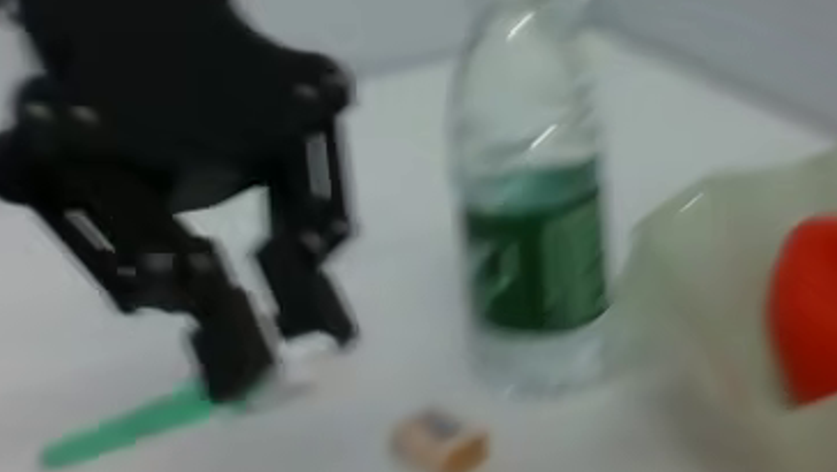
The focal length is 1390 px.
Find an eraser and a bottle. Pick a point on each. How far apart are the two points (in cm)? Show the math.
Eraser: at (442, 447), depth ≈ 51.0 cm
Bottle: at (525, 120), depth ≈ 52.2 cm
Gap in the image plane ≈ 12.3 cm
Depth gap = 52.2 - 51.0 = 1.2 cm
Straight-line distance = sqrt(gap in the image plane^2 + depth gap^2) = sqrt(12.3^2 + 1.2^2) = 12.4 cm
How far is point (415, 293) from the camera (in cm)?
66.0
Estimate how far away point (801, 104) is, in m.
0.814
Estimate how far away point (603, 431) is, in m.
0.531
